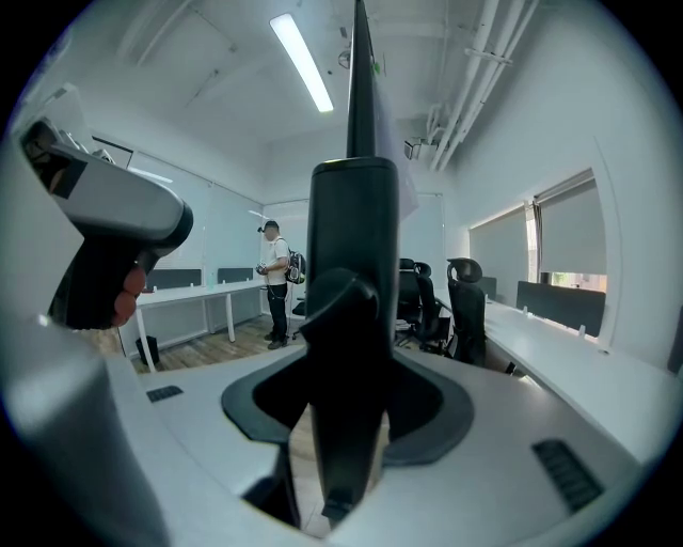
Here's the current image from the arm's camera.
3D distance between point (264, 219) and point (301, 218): 0.9m
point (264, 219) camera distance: 3.1m
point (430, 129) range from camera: 1.7m
